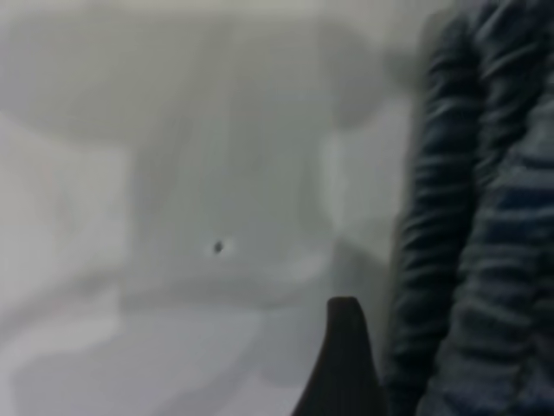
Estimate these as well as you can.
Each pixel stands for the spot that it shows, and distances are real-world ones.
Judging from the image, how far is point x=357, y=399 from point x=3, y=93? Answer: 18.8 centimetres.
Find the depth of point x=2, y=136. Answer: 20.7 centimetres.
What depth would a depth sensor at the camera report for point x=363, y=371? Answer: 9.5 centimetres.
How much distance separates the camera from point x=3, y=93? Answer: 20.7 centimetres.
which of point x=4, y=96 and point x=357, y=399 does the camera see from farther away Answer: Point x=4, y=96.
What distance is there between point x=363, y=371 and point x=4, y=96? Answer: 18.2 centimetres.
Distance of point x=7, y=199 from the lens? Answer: 20.8 centimetres.
